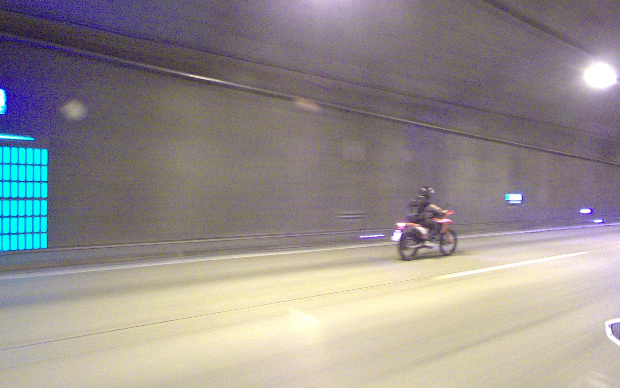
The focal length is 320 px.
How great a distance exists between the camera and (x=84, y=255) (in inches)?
272

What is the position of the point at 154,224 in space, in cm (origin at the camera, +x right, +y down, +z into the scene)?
(-408, 70, 822)

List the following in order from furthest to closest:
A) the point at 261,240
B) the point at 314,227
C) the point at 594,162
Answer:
the point at 594,162, the point at 314,227, the point at 261,240

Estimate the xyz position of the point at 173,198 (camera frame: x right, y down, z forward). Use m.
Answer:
(-3.69, 0.05, 8.46)

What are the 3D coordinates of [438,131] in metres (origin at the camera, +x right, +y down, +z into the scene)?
(5.56, -2.76, 13.98)

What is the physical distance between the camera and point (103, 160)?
7.62m

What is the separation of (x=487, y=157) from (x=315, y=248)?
458 inches

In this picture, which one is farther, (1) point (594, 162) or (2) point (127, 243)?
(1) point (594, 162)

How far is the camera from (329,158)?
1101cm

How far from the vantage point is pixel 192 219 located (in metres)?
8.74

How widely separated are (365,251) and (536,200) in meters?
16.7

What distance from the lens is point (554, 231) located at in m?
14.1

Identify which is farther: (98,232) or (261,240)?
(261,240)

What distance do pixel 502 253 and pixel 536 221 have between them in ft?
37.5

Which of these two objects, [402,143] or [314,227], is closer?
[314,227]

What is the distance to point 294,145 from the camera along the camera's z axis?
33.8ft

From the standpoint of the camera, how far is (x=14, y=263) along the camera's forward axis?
20.4ft

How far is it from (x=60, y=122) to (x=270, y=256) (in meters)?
5.58

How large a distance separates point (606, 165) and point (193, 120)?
2970 centimetres

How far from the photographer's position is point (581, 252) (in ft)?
29.1

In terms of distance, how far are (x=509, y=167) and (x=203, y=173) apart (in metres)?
15.8

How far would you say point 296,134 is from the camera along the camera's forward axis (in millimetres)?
10291

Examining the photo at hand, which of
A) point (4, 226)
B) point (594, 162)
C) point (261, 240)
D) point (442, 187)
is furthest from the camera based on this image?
point (594, 162)
